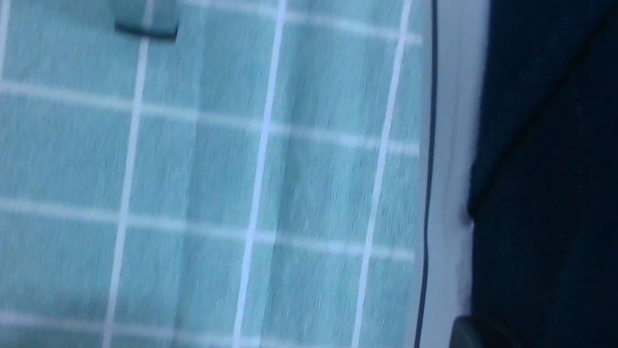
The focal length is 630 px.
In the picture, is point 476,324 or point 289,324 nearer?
point 476,324

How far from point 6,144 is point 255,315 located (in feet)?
0.355

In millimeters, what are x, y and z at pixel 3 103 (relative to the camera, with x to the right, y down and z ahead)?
(-106, -25, 215)

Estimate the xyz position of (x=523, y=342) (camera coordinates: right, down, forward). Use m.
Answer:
(0.034, 0.027, 0.104)

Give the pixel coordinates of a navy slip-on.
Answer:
(583, 158)

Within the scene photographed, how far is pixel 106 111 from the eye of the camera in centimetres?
22.3

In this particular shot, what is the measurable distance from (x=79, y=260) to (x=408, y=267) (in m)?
0.124

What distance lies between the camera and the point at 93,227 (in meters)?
0.223

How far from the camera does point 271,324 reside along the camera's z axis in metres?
0.237

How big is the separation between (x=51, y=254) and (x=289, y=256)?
0.087m

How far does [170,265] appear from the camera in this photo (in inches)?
9.01

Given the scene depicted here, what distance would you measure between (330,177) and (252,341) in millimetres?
69

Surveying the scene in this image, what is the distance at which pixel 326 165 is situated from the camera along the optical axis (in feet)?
0.788

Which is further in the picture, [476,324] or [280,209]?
[280,209]

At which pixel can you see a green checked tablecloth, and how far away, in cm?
(204, 172), 23.1 cm

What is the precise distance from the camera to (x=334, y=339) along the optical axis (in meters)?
0.243

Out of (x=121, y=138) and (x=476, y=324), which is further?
(x=121, y=138)

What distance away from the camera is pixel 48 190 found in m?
0.219

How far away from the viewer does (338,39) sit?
0.787 feet
